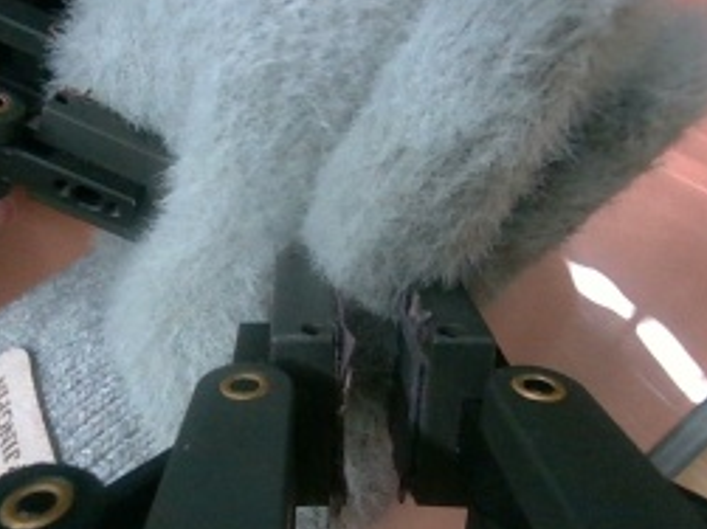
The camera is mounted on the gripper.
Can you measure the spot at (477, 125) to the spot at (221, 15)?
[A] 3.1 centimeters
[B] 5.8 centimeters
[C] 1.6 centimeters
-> B
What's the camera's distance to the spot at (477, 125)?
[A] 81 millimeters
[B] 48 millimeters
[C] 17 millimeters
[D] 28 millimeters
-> A
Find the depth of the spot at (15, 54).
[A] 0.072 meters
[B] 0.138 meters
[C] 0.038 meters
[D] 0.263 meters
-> B
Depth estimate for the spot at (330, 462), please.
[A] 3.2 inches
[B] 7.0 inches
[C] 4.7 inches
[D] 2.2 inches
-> A
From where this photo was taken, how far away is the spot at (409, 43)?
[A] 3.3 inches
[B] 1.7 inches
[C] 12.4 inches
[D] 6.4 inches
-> A
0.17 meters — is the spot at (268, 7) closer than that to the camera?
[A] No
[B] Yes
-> B
